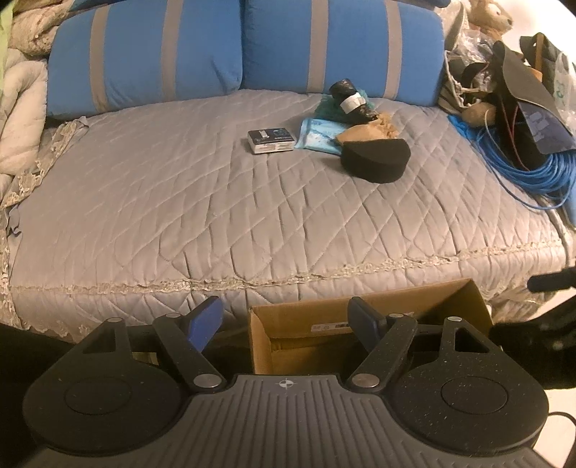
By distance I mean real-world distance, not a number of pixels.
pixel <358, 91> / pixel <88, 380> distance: 0.546m
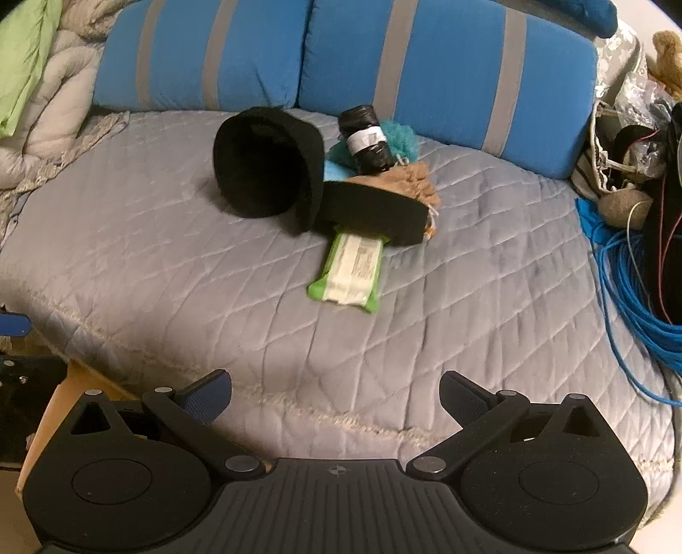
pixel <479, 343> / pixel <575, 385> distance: 0.117m
